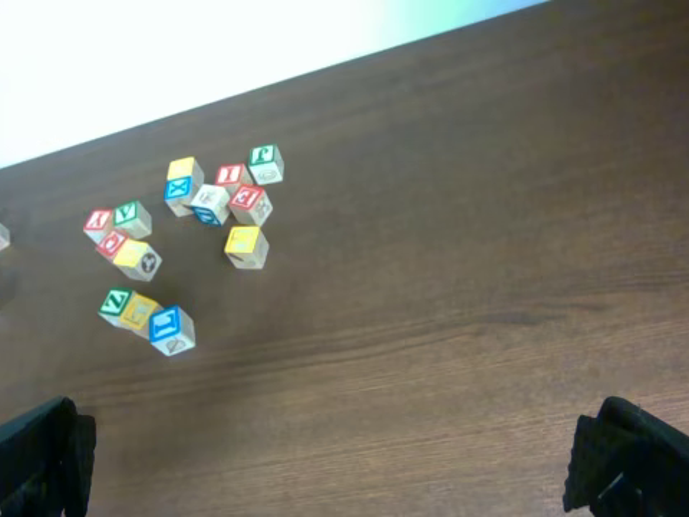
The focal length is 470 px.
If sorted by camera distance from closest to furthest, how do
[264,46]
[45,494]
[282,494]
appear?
[45,494] < [282,494] < [264,46]

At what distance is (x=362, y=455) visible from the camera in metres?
0.346

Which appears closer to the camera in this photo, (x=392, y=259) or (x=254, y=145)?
(x=392, y=259)

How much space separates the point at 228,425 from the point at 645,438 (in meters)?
0.350

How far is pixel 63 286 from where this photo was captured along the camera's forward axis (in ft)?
1.654

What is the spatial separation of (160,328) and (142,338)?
5.0cm

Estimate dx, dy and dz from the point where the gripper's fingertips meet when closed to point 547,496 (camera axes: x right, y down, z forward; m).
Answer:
(0.139, 0.120, 0.217)

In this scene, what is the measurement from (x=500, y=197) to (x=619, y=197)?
99 millimetres

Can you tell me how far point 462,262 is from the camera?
0.422 metres

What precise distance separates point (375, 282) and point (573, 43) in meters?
0.383

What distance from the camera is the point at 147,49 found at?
0.570 meters

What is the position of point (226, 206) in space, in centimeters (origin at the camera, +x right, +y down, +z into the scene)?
(-12.9, -5.7, 49.8)

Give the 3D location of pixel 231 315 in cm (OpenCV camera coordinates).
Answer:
(-10.8, 5.4, 43.8)

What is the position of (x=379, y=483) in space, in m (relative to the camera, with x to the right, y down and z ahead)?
(0.025, 0.160, 0.334)

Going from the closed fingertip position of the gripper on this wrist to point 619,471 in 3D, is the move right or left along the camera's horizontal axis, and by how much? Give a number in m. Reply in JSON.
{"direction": "right", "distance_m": 0.054}

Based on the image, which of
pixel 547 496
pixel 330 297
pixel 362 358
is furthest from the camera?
pixel 330 297

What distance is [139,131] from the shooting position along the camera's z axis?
640 millimetres

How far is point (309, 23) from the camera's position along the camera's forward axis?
58.3 centimetres

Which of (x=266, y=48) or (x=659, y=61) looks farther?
(x=266, y=48)

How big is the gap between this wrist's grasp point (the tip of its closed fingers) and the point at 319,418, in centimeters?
28.8

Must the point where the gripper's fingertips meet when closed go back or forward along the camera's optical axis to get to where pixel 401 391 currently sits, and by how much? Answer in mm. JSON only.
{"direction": "forward", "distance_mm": 273}

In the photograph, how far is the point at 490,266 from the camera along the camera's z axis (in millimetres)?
414

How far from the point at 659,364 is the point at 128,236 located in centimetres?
48.5

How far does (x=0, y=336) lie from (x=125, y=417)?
0.681ft

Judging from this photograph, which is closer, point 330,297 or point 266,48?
point 330,297

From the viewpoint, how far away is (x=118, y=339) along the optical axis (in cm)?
44.8

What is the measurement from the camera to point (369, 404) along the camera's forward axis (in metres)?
0.366
